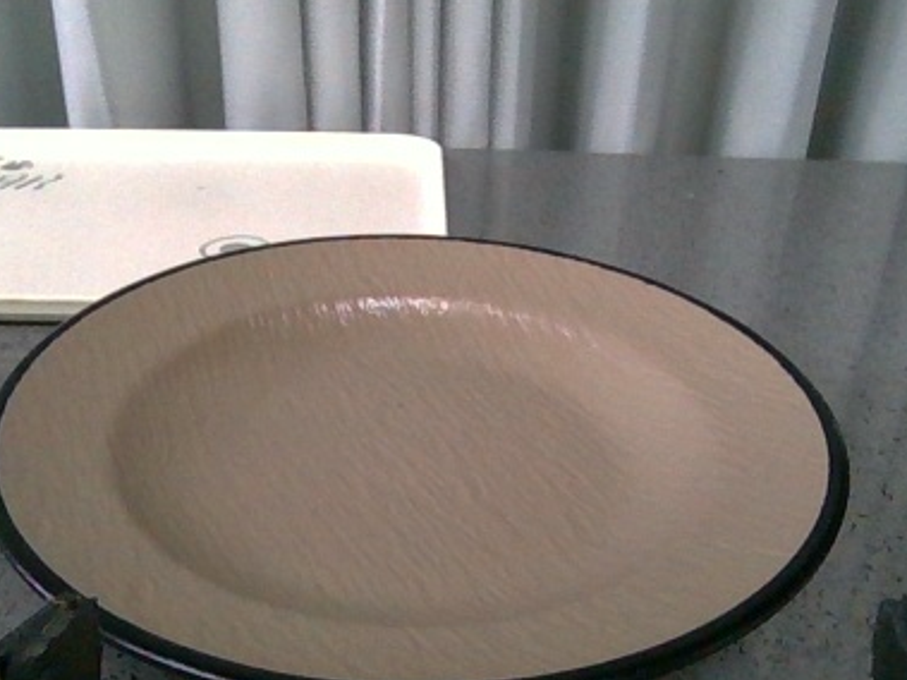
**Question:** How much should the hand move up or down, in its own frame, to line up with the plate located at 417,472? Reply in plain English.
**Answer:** The up/down move of the end effector in its own frame that lines it up with the plate located at 417,472 is 8.9 cm down.

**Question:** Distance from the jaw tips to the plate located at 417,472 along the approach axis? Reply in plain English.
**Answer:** Ignoring sideways offset, the plate located at 417,472 is ahead of the fingertips along the gripper's pointing direction by 16.2 cm.

